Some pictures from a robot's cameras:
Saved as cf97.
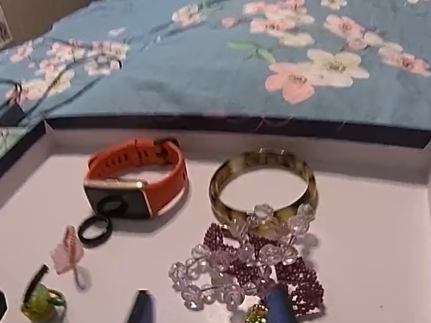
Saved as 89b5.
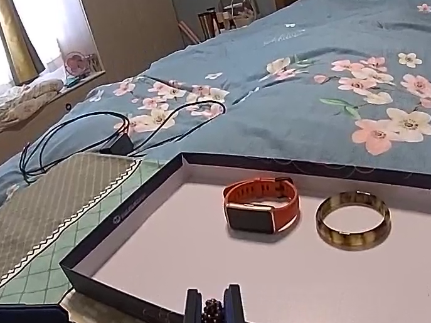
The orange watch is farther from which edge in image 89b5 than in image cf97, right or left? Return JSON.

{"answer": "left"}

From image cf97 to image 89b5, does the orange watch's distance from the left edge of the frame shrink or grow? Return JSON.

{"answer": "grow"}

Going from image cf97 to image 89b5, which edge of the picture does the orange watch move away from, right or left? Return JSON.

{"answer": "left"}

